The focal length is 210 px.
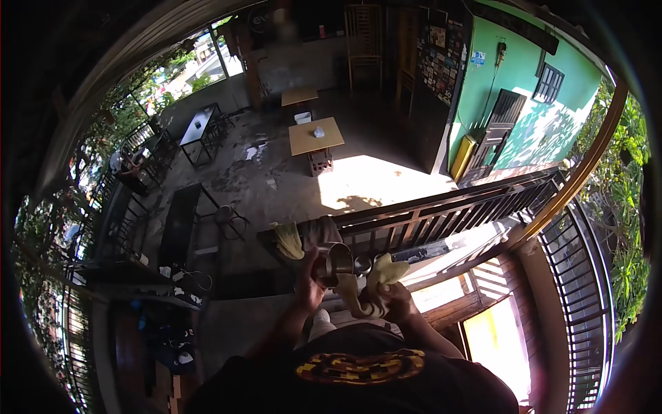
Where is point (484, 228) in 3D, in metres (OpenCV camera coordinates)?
(1.093, 0.126, 1.242)

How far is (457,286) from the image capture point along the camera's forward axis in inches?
53.44

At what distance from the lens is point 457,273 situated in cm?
145.4

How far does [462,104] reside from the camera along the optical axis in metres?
1.661

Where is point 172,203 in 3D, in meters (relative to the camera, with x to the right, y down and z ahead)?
(-1.884, -0.096, 1.992)

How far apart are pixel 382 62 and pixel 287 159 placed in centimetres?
222.4

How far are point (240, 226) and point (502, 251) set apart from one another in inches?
108.93

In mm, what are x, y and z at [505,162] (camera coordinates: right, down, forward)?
(2754, -778, 2474)

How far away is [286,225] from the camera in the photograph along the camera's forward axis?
0.809 meters

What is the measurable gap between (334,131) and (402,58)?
143.7 cm

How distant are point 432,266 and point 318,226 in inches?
48.28

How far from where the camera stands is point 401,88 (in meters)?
2.660

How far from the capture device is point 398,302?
0.348 meters

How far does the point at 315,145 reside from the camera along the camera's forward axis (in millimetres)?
2213

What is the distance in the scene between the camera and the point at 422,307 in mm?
1290

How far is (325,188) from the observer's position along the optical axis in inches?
103.48
